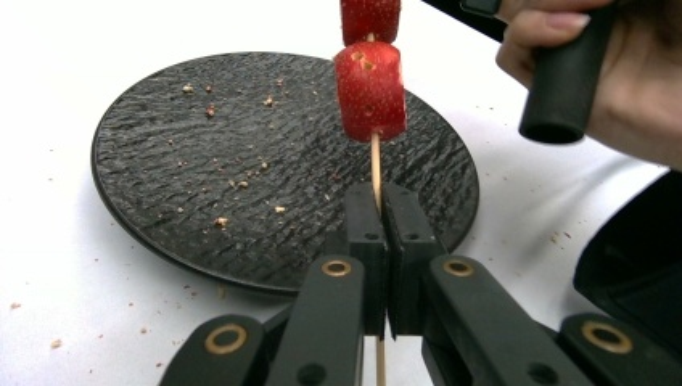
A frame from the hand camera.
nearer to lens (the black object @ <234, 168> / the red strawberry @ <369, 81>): The red strawberry
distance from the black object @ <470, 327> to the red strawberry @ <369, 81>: 8.1 centimetres
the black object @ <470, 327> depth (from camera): 6.5 centimetres
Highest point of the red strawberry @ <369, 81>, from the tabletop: 9.6 centimetres
